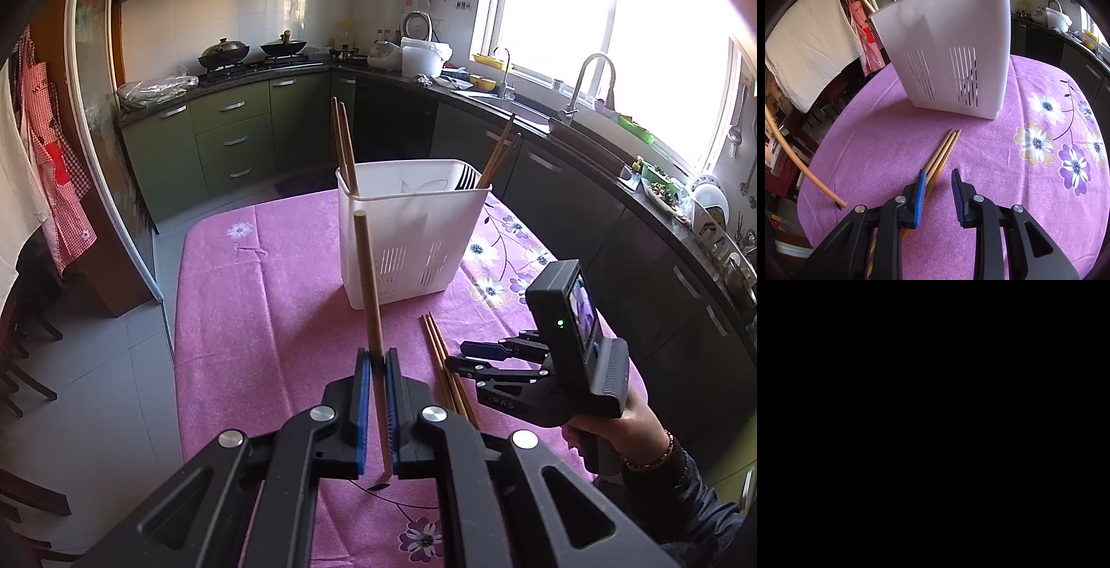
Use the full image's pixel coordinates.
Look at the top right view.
For this image, determine the depth of the basket seen at column 948, row 53. Use centimeters. Number only.

10.5

what depth is the purple floral cloth seen at column 1045, row 139 at
Use centimeters. Number only.

12.8

Which is closest to the camera between point column 862, row 45 and point column 948, row 157?

point column 948, row 157

Quick one: depth of point column 879, row 49? Use centimeters. Number only.

87.7

quick q: point column 834, row 116 farther from cam than point column 914, row 163? Return a boolean.

True

